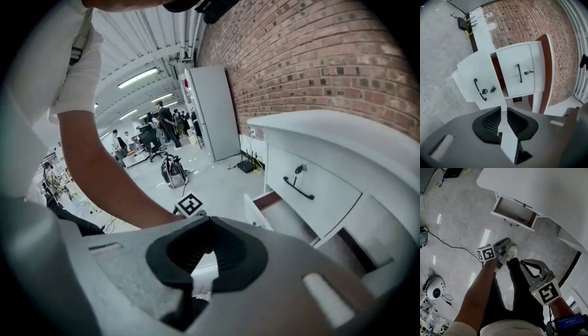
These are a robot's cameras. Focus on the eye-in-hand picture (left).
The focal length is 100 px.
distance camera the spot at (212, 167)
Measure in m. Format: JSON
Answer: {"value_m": 1.642}
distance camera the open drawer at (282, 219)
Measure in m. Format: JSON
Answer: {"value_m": 0.365}
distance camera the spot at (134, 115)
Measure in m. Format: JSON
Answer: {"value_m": 4.701}
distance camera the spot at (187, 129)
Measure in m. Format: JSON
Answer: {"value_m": 4.808}
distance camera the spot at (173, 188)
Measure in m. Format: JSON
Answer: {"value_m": 1.389}
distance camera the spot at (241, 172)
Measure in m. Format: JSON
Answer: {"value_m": 1.299}
